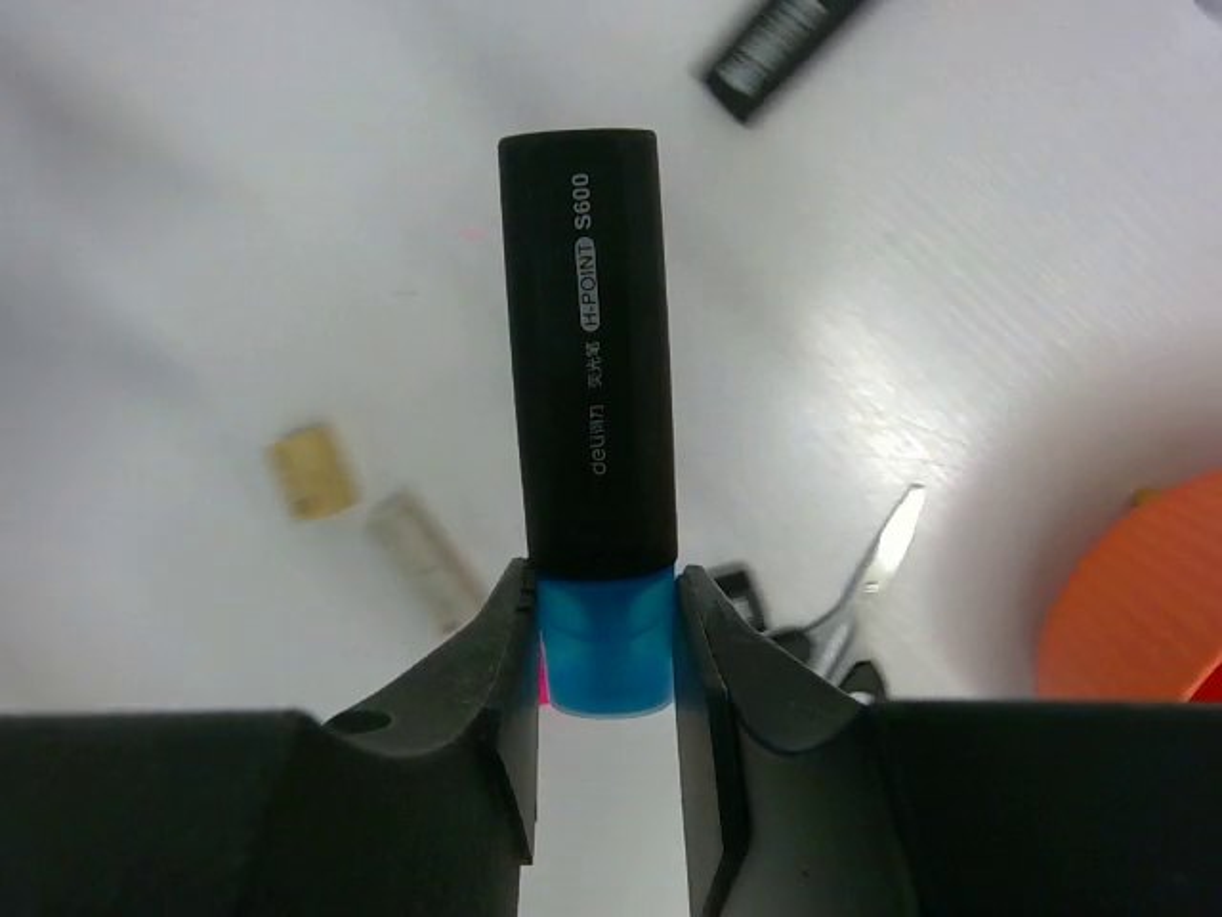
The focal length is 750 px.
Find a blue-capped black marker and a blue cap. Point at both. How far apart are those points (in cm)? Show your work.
Blue-capped black marker: at (579, 190), depth ≈ 11.8 cm
Blue cap: at (604, 631), depth ≈ 13.0 cm
Difference in the image plane ≈ 7.2 cm
Depth difference = 13.0 − 11.8 = 1.2 cm
Straight-line distance = √(difference in the image plane² + depth difference²) = √(7.2² + 1.2²) = 7.3 cm
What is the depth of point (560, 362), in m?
0.121
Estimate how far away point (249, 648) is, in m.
0.319
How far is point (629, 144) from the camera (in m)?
0.119
